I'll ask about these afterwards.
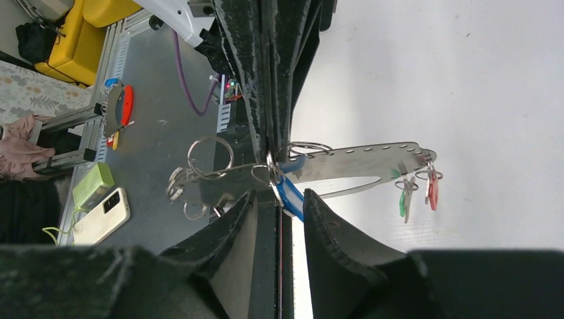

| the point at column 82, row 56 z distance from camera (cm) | 206.3 |
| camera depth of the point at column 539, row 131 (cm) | 32.8 |
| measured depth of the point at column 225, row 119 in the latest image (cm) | 54.7 |
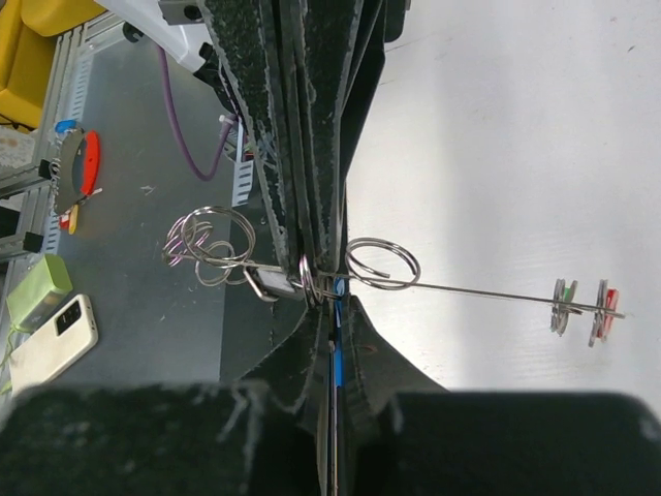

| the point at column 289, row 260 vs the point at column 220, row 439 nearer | point at column 220, row 439 |
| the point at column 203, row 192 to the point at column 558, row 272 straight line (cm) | 41.6 |
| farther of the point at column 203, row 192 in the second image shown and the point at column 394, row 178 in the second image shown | point at column 203, row 192 in the second image shown |
